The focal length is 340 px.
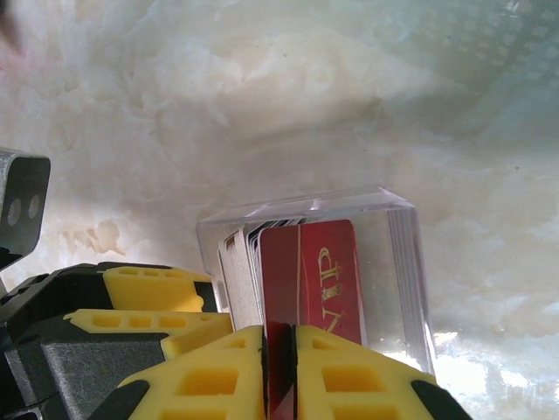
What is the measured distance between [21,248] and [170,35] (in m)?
0.144

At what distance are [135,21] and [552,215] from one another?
0.248 meters

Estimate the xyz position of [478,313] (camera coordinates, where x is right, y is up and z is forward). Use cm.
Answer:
(8.8, -4.4, 15.1)

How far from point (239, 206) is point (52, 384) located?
12.1 centimetres

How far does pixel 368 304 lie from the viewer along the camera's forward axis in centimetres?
17.5

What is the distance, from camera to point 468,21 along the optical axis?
0.444ft

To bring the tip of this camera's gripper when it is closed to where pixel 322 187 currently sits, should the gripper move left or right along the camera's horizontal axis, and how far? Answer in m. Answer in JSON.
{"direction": "right", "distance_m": 0.021}

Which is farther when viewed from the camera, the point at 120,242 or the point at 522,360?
the point at 120,242

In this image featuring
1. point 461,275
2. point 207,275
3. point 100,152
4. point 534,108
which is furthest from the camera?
point 100,152

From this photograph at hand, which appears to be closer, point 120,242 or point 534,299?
point 534,299

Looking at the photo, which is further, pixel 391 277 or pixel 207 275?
pixel 207 275

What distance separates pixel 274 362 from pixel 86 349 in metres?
0.066

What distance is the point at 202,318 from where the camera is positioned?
0.458ft

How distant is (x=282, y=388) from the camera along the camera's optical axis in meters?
0.085

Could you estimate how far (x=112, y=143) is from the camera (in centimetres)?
24.6

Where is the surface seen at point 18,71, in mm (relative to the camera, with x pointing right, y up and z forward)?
(-220, 120, 286)

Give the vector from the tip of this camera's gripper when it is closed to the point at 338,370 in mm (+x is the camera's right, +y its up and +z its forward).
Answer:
(12, 3, -22)

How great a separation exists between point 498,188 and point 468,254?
0.100 ft

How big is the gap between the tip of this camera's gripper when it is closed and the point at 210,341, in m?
0.050

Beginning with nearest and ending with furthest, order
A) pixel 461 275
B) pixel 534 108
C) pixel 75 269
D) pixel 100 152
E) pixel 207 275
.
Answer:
pixel 534 108
pixel 461 275
pixel 75 269
pixel 207 275
pixel 100 152

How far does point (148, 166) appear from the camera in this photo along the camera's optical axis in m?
0.233

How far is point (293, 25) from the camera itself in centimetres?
16.9

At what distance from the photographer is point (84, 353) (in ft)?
0.358

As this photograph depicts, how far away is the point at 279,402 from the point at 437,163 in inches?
4.61

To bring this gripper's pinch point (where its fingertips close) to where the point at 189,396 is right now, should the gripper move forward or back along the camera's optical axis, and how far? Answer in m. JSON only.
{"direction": "back", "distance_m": 0.033}

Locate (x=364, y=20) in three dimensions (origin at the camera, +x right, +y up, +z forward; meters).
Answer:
(0.038, 0.087, 0.153)

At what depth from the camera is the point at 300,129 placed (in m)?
0.177
